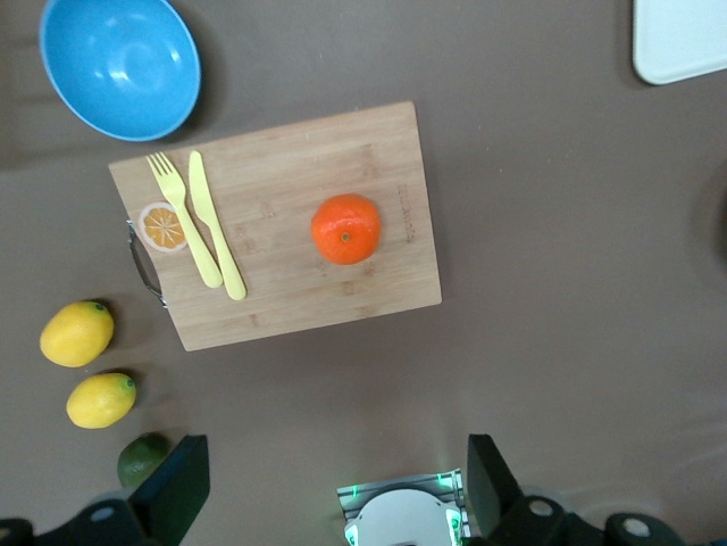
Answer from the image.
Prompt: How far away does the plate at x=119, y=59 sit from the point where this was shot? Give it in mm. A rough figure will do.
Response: 423 millimetres

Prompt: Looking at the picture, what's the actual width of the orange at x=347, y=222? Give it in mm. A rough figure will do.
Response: 70 millimetres

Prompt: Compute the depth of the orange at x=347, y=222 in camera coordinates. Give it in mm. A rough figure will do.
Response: 440 millimetres

